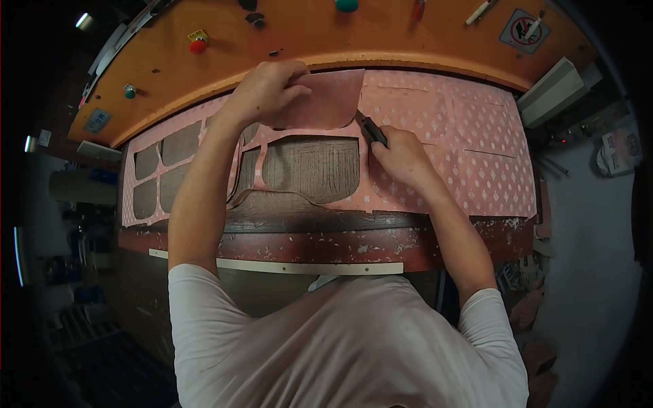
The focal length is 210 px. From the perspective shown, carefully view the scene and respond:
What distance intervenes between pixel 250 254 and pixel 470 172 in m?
0.55

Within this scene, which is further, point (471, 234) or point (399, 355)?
point (471, 234)

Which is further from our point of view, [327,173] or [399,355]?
[327,173]

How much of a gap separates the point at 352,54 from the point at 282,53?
6.26 inches

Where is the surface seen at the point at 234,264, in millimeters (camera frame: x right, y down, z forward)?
(-248, 131, 487)

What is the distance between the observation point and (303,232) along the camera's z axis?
456 mm

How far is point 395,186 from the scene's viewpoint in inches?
15.78

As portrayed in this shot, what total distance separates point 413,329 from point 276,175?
1.286ft

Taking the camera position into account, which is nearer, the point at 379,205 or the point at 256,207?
the point at 379,205

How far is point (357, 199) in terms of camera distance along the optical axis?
1.347 ft

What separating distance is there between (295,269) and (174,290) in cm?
27.1

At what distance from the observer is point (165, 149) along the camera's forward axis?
51.3 centimetres

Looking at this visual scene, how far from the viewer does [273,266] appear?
0.46m

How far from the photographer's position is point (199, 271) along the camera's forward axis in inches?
8.75

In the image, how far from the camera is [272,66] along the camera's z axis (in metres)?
0.21

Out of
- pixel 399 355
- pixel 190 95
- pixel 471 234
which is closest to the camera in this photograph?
pixel 399 355

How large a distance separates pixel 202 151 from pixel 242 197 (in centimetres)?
24.6

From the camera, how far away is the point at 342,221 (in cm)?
42.9

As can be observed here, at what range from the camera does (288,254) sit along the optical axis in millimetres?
463

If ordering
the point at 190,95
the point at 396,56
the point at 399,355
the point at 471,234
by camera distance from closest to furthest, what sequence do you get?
the point at 399,355
the point at 471,234
the point at 396,56
the point at 190,95

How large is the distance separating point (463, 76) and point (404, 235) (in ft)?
1.45

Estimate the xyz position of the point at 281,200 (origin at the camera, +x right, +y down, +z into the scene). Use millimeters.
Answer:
(-106, -29, 440)

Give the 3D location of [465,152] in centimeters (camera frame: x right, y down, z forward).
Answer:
(30.1, -13.6, 38.3)
